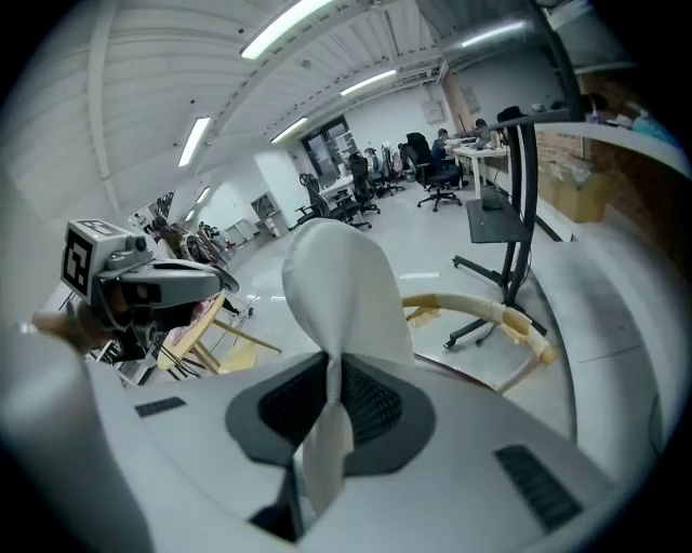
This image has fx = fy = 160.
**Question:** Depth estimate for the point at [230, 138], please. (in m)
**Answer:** 2.50 metres

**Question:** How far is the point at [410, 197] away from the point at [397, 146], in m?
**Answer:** 2.48 metres

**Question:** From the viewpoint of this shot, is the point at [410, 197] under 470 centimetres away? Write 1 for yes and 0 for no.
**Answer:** 1

